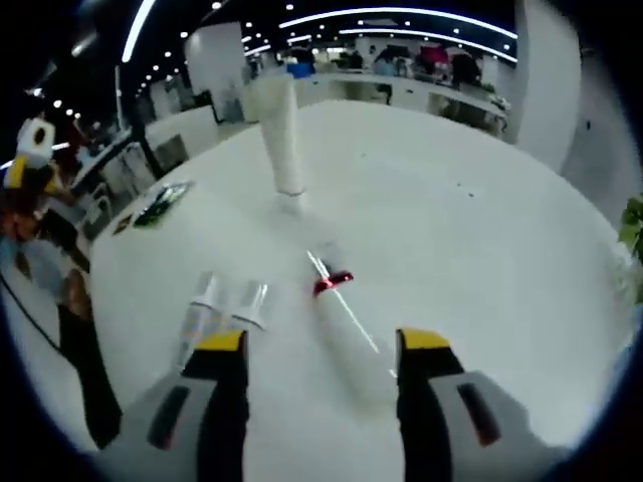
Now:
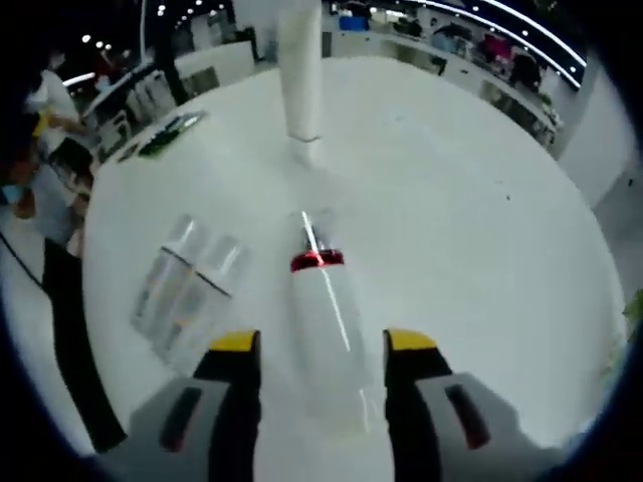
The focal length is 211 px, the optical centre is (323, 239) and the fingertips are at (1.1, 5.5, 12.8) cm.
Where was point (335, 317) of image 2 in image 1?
[357, 327]
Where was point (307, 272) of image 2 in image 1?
[324, 295]
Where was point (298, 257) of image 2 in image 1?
[316, 285]
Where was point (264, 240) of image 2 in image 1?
[284, 278]
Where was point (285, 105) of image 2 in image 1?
[273, 165]
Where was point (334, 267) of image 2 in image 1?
[342, 285]
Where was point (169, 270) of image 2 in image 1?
[204, 320]
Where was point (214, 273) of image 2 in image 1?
[248, 312]
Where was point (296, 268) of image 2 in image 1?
[316, 294]
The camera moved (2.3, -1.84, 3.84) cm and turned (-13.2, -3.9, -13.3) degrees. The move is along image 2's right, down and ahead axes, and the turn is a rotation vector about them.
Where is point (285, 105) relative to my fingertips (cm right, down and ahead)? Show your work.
Same point in image 1: (273, 165)
Lens distortion: too large to triangulate
Depth ≈ 17.9 cm
Right of the camera ≈ -3.8 cm
Down from the camera ≈ -13.5 cm
From the fingertips = (right, down, depth) − fingertips = (-3.8, -13.5, 17.9) − (1.1, 5.5, 12.8) = (-4.9, -19.0, 5.1) cm
If I closed now, would that point be between the fingertips? no
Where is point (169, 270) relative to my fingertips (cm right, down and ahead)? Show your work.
Same point in image 1: (204, 320)
Lens distortion: too large to triangulate
Depth ≈ 14.8 cm
Right of the camera ≈ -13.6 cm
Down from the camera ≈ 2.8 cm
From the fingertips = (right, down, depth) − fingertips = (-13.6, 2.8, 14.8) − (1.1, 5.5, 12.8) = (-14.7, -2.7, 2.0) cm
If I closed now, would that point be between the fingertips? no
